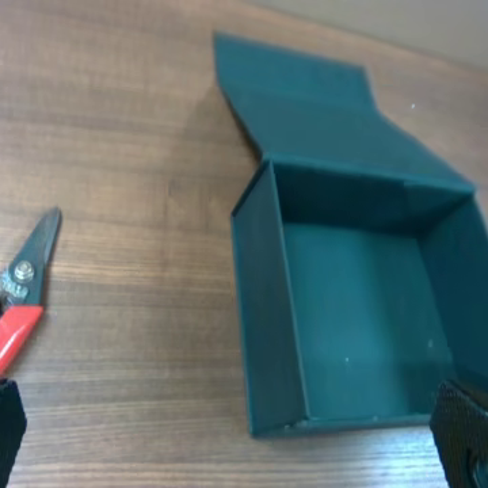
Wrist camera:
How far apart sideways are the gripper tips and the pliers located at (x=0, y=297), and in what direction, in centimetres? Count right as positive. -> -15
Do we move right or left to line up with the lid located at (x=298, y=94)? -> right
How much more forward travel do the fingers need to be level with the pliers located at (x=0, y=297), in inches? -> 7
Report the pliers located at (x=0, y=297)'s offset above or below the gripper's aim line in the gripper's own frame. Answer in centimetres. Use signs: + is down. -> 8
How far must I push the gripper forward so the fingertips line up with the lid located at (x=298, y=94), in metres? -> 0.44
